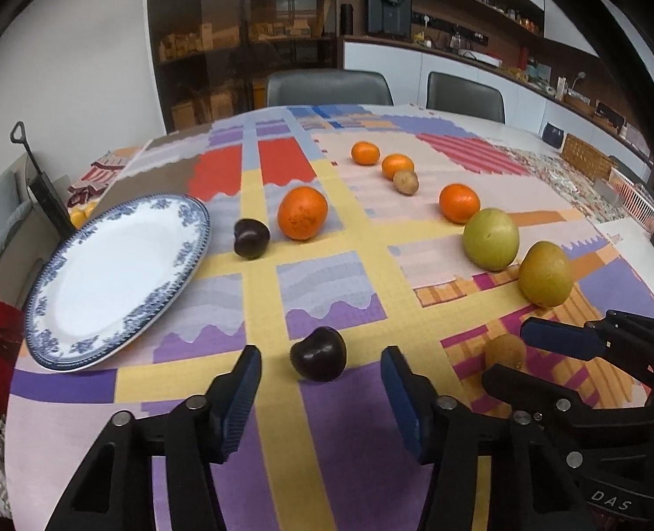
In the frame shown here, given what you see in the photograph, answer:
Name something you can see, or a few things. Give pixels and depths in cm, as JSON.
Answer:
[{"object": "large orange", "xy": [302, 213], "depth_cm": 18.9}, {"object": "potato", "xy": [405, 182], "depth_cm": 25.5}, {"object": "dark plum", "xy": [318, 354], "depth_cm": 12.1}, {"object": "blue-rimmed white plate", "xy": [118, 274], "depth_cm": 18.1}]

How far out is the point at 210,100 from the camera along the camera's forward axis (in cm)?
105.7

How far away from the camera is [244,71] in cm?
106.4

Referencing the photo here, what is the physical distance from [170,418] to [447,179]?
13.80 inches

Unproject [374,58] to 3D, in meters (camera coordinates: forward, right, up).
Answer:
(0.932, 0.216, 0.932)

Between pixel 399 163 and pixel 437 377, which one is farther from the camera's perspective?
pixel 399 163

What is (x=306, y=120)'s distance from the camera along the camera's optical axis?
0.497 m

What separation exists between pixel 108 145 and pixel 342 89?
145.9 centimetres

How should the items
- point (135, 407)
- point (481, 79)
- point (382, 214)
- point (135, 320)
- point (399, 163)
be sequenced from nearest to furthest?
point (135, 407) → point (135, 320) → point (382, 214) → point (399, 163) → point (481, 79)

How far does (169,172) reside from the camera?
0.337 metres

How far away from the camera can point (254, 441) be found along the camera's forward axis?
10.7 cm

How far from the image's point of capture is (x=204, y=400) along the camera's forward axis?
72 millimetres

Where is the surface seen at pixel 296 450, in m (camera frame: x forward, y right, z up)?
(0.105, -0.014, -0.087)

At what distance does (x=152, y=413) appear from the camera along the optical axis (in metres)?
0.110

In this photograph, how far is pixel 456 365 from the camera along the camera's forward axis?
13.6 centimetres

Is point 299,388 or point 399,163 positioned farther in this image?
point 399,163

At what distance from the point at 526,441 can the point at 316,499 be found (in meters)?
0.092

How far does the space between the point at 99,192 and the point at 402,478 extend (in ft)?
4.489
